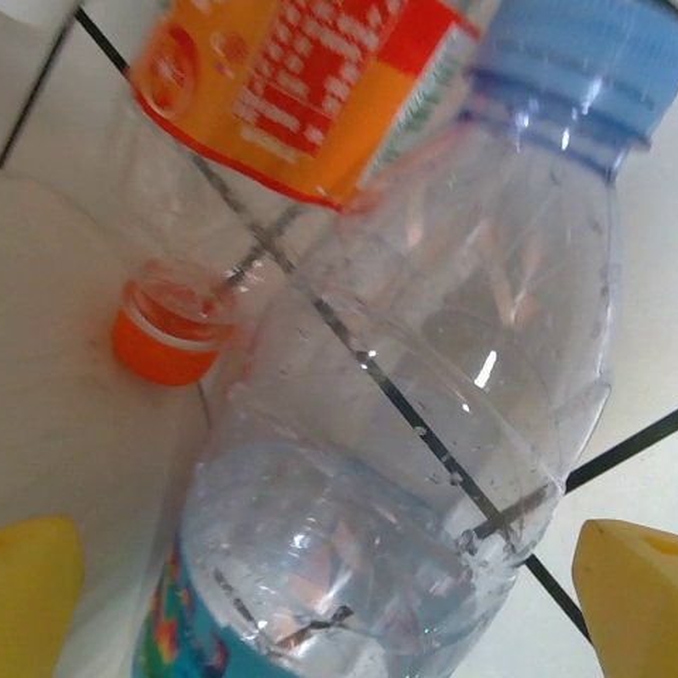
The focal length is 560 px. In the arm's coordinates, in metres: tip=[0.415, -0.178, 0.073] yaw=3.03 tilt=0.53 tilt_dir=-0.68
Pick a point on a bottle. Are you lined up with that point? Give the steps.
Bottle: at (367, 585)
Going straight down, the gripper lands at: (351, 519)
Gap right in the picture ≈ 0.004 m
Gap up in the picture ≈ -0.012 m
Picture right, in the arm's axes = (cos(yaw), sin(yaw)) = (cos(3.03), sin(3.03)) = (-0.994, 0.111)
Picture up, in the arm's axes = (-sin(yaw), cos(yaw)) = (-0.111, -0.994)
Move = gap right × picture right + gap up × picture up = 0.004 × (-0.994, 0.111) + (-0.012) × (-0.111, -0.994) = (-0.003, 0.012) m
New position = tip + move = (0.415, -0.178) + (-0.003, 0.012) = (0.412, -0.166) m
Length of the move = √((-0.003)² + 0.012²) = 0.012 m
Lined up (within 0.02 m)? 0.012 < 0.02, so yes
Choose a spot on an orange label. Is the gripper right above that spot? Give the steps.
Orange label: at (286, 91)
Going straight down, the gripper lands at: (351, 519)
Gap right in the picture ≈ -0.012 m
Gap up in the picture ≈ 0.075 m
Picture right, in the arm's axes = (cos(yaw), sin(yaw)) = (cos(3.03), sin(3.03)) = (-0.994, 0.111)
Picture up, in the arm's axes = (-sin(yaw), cos(yaw)) = (-0.111, -0.994)
Move = gap right × picture right + gap up × picture up = -0.012 × (-0.994, 0.111) + 0.075 × (-0.111, -0.994) = (0.004, -0.076) m
New position = tip + move = (0.415, -0.178) + (0.004, -0.076) = (0.419, -0.254) m
Length of the move = √(0.004² + (-0.076)²) = 0.076 m
Lined up (within 0.02 m)? 0.076 ≥ 0.02, so no
